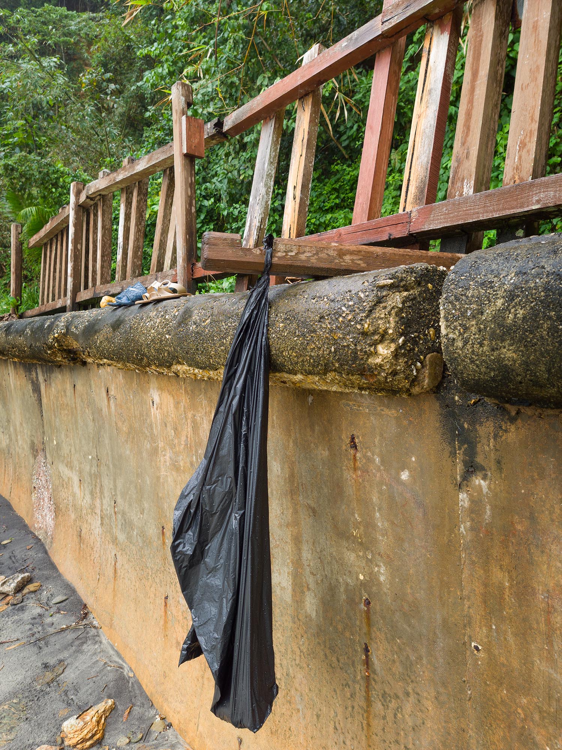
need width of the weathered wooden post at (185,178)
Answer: 8 cm wide.
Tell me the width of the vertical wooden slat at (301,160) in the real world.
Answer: Roughly 8 cm.
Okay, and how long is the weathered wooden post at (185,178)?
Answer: About 89 cm.
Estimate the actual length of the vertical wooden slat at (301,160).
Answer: 88 cm or so.
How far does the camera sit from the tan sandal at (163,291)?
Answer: 271 cm.
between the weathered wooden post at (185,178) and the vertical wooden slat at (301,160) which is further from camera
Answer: the weathered wooden post
